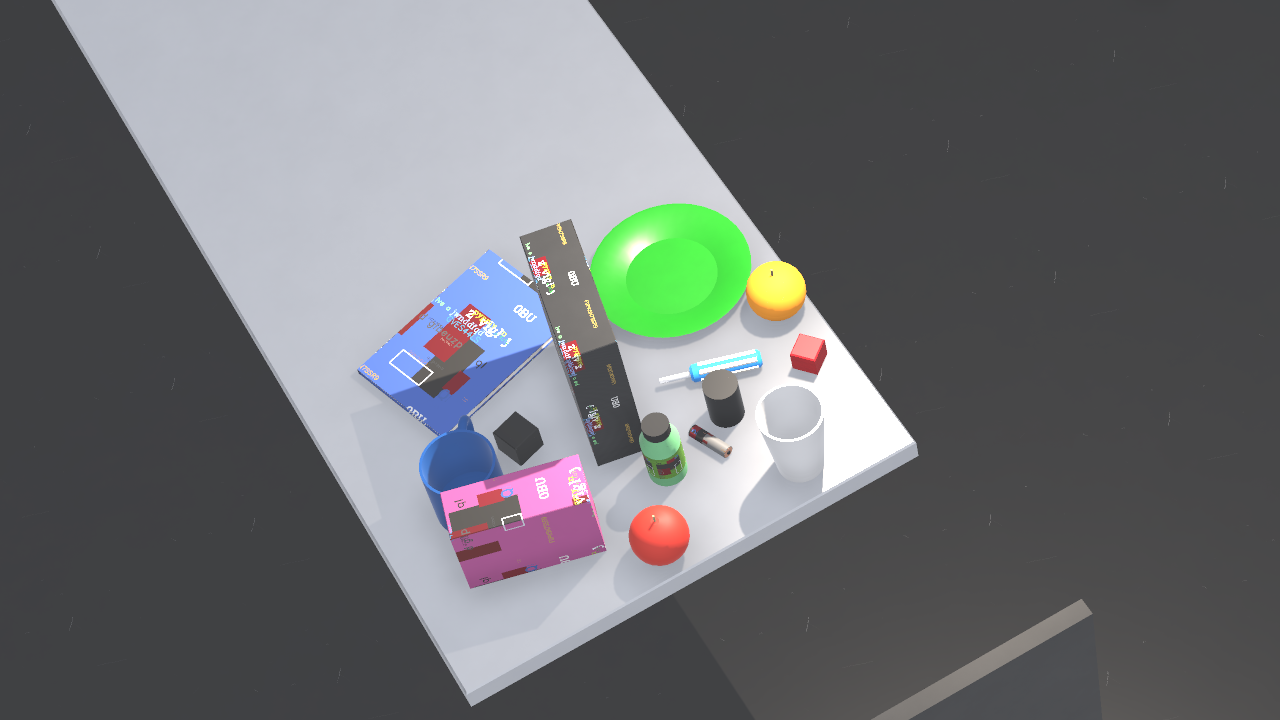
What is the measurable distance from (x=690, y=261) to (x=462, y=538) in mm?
464

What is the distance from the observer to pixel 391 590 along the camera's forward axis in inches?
176.23

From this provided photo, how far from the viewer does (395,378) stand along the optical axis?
355.9cm

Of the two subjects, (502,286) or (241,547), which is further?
(241,547)

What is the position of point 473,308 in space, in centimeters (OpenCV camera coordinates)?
(-18.6, -5.7, 359.5)

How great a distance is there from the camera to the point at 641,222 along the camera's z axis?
3.620m

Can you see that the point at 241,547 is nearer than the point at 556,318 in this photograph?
No

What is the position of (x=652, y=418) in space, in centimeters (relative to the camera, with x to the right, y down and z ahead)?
(1.3, 6.1, 337.9)

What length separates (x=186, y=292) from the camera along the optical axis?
4.824 metres

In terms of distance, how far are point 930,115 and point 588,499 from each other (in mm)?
1624

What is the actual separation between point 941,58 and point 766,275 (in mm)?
1431

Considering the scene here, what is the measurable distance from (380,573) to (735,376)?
1192 millimetres

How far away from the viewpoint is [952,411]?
14.737 ft

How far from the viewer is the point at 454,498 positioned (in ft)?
10.980

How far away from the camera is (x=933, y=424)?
4485 millimetres

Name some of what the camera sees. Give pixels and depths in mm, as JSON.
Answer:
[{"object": "battery", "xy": [710, 441], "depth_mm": 3442}, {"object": "block", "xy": [518, 438], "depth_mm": 3458}]

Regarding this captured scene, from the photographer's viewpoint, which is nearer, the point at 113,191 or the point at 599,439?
the point at 599,439

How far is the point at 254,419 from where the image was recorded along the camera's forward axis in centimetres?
467.5
